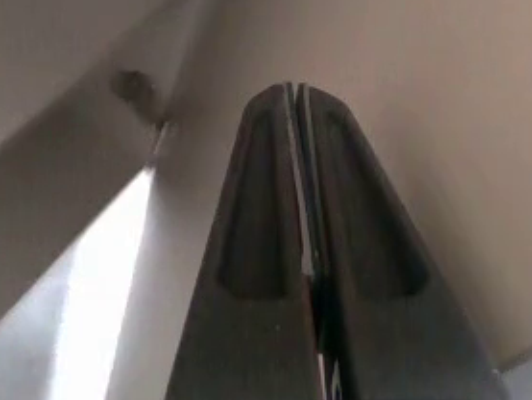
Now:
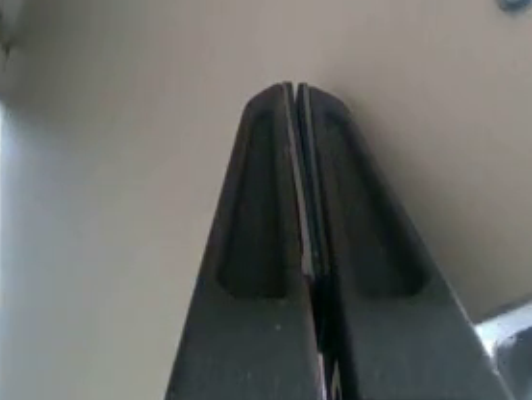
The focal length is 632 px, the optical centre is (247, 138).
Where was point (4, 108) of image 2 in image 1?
[153, 185]
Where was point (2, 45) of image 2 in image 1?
[157, 120]
